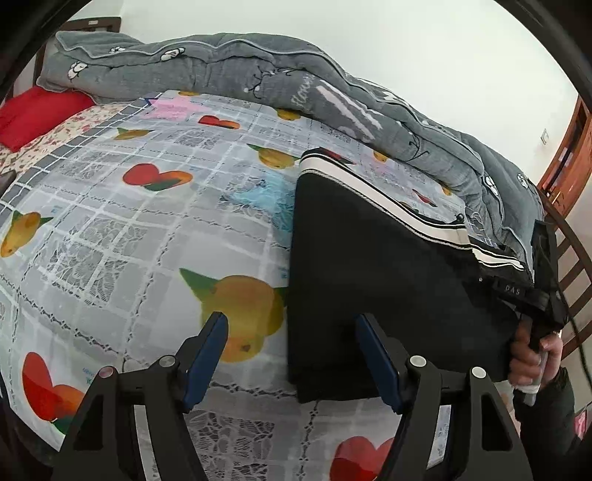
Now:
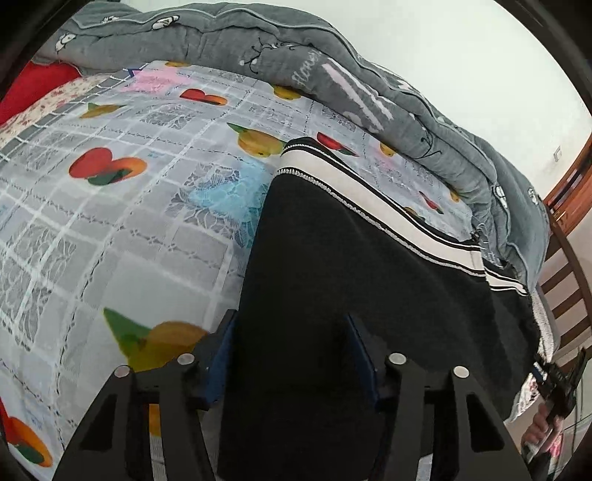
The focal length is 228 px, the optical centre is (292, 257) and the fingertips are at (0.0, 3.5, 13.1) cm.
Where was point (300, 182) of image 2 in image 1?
[321, 180]
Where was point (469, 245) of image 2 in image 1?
[454, 224]
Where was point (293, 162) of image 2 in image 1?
[311, 166]
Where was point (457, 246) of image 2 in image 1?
[445, 226]
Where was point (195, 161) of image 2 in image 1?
[229, 173]
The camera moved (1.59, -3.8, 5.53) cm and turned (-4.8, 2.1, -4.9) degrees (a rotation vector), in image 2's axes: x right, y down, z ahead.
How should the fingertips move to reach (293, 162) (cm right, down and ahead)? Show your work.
In image 1: (311, 166)
Lens distortion: too large to triangulate
Depth ≈ 17.9 cm
Right of the camera ≈ 0.1 cm
Down from the camera ≈ -7.9 cm
From the fingertips = (right, down, depth) − fingertips = (0.1, -7.9, 17.9) − (0.0, 3.5, 13.1) = (0.1, -11.4, 4.8) cm
Between the fingers? no
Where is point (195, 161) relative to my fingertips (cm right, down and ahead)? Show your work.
In image 1: (229, 173)
Lens distortion: too large to triangulate
Depth ≈ 17.9 cm
Right of the camera ≈ -8.7 cm
Down from the camera ≈ -8.6 cm
From the fingertips = (right, down, depth) − fingertips = (-8.7, -8.6, 17.9) − (0.0, 3.5, 13.1) = (-8.7, -12.1, 4.8) cm
Between the fingers? no
